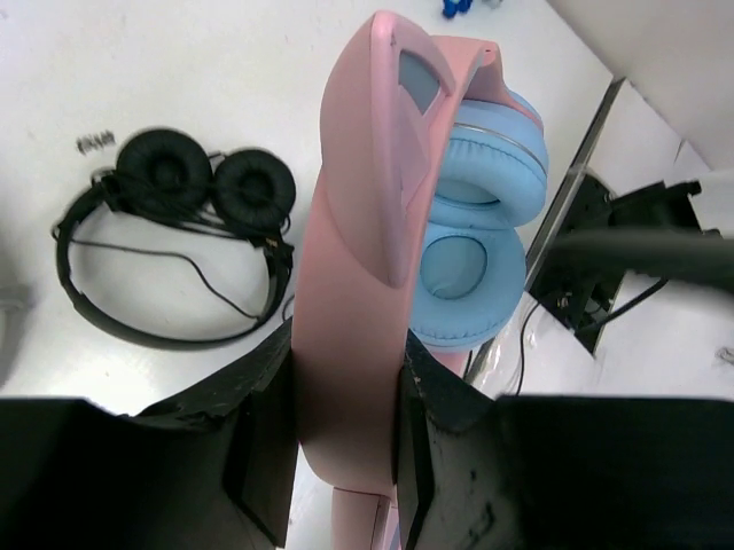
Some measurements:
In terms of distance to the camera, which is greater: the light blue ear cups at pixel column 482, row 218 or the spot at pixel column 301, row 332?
The light blue ear cups at pixel column 482, row 218, by depth.
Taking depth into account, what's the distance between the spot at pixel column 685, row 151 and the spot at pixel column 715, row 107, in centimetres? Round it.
That's roughly 7cm.
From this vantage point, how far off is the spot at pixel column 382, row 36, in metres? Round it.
Its depth is about 0.09m.
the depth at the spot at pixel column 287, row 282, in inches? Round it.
It's roughly 14in from the lens.
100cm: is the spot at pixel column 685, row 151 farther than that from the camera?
Nope.
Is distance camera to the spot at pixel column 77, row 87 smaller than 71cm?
Yep.
